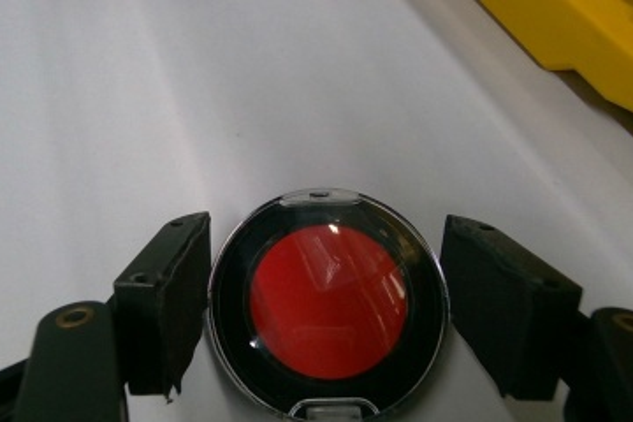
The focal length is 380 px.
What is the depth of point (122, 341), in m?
0.065
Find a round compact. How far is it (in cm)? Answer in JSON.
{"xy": [329, 305], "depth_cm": 8.1}
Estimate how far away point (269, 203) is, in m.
0.092
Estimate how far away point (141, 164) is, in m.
0.127
